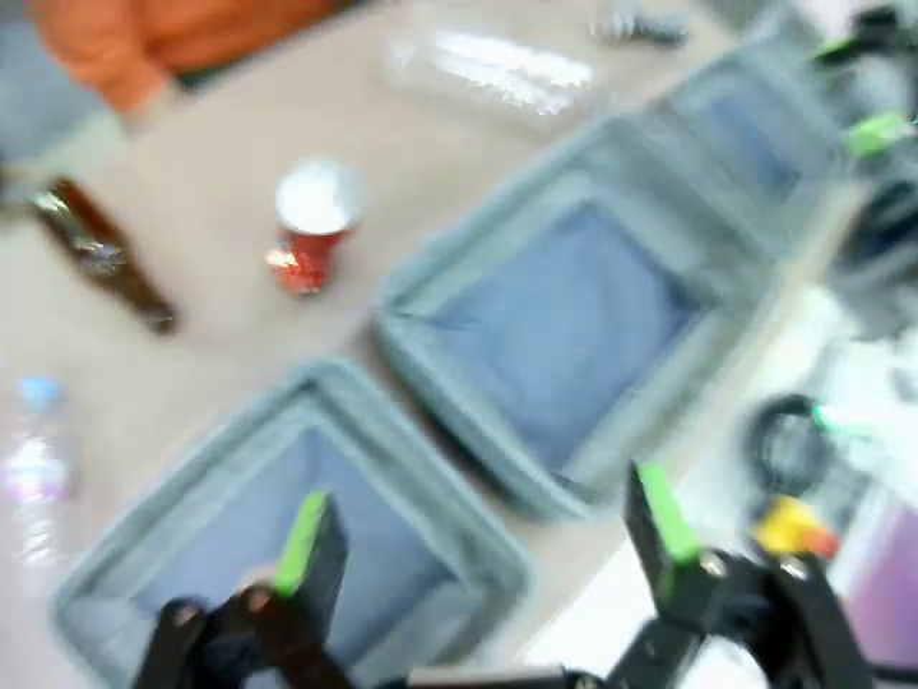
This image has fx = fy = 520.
What's the grasp width for the red can?
1) 1.8 inches
2) 1.1 inches

1

How much is the distance from the red can at (x=320, y=214) to the brown bottle at (x=72, y=218)?
1) 9.4 inches
2) 33.1 inches
3) 17.7 inches
4) 5.0 inches

1

